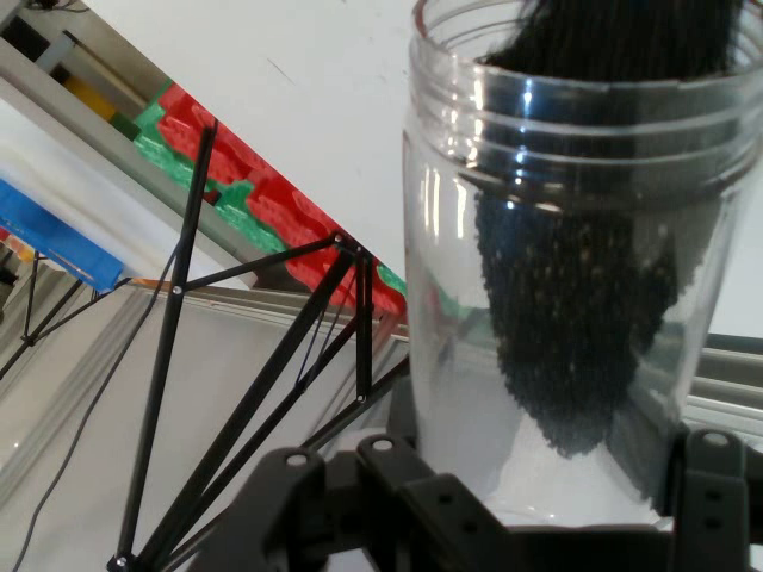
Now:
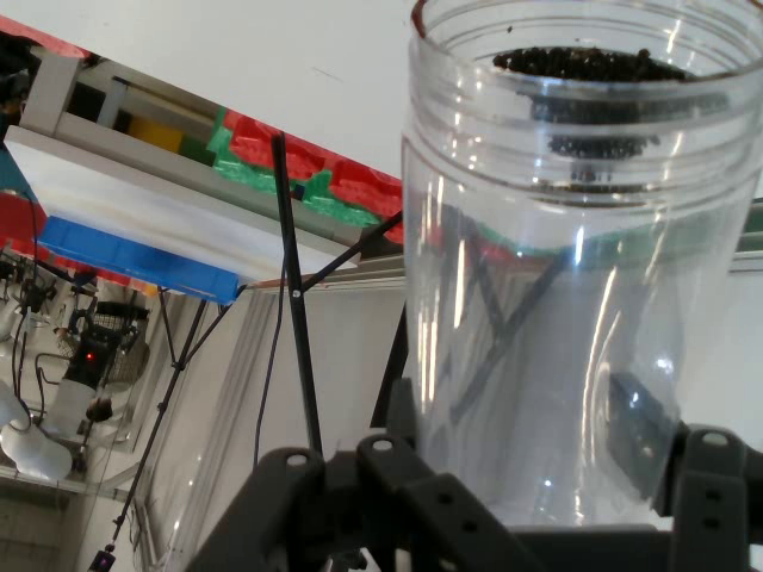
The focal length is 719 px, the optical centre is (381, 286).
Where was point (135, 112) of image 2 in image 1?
[74, 71]
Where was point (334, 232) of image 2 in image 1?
[237, 249]
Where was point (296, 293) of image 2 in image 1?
[177, 290]
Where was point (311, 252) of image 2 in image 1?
[208, 259]
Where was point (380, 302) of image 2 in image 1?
[259, 335]
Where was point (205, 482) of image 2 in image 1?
[16, 469]
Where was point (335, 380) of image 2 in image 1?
[189, 401]
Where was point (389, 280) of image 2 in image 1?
[276, 315]
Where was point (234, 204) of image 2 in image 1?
[143, 186]
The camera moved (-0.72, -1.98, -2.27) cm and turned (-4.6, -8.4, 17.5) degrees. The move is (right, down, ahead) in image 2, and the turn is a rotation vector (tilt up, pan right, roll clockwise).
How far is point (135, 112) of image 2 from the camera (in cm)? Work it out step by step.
Same point in image 1: (74, 71)
Lens distortion: small
With the camera's turn undone = (74, 71) rotated by (4.6, 8.4, -17.5) degrees = (129, 106)
Disparity in x = 129 - 135 = -6 px, too small to triangulate
Depth by eye ≈ 266.2 cm
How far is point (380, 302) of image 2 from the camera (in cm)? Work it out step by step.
Same point in image 1: (259, 335)
Lens distortion: small
With the camera's turn undone = (259, 335) rotated by (4.6, 8.4, -17.5) degrees = (376, 296)
Disparity in y = 296 - 302 = -6 px, too small to triangulate
Depth by eye ≈ 185.0 cm
